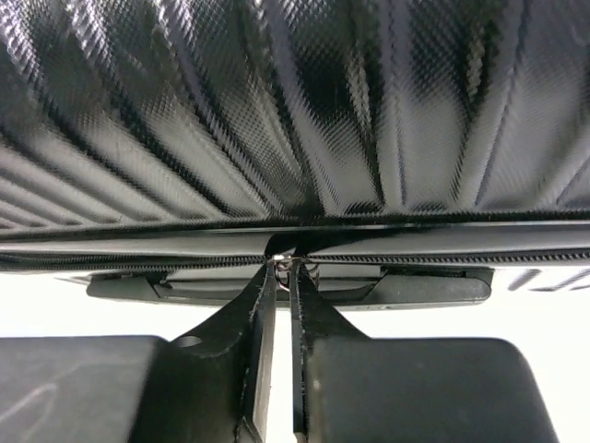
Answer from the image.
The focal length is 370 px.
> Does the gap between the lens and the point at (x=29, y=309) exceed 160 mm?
Yes
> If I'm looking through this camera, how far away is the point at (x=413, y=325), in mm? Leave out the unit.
228
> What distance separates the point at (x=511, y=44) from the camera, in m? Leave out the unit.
0.073
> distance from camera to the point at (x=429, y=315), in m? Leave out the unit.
0.228
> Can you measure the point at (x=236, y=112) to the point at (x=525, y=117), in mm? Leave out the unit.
73
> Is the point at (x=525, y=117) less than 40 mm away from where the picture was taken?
No
